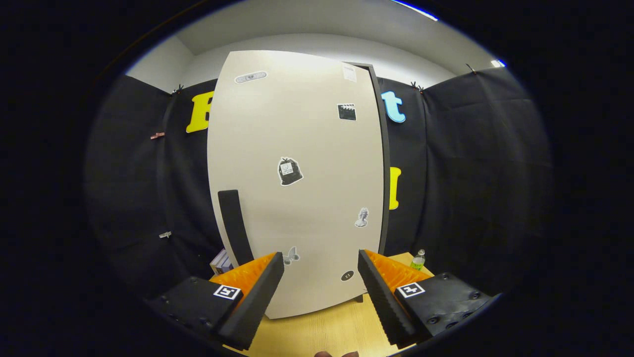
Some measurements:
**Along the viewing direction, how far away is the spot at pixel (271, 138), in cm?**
I'd estimate 24.7 centimeters.

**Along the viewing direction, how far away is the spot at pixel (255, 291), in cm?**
I'd estimate 7.7 centimeters.

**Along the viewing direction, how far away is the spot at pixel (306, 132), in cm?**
I'd estimate 27.2 centimeters.

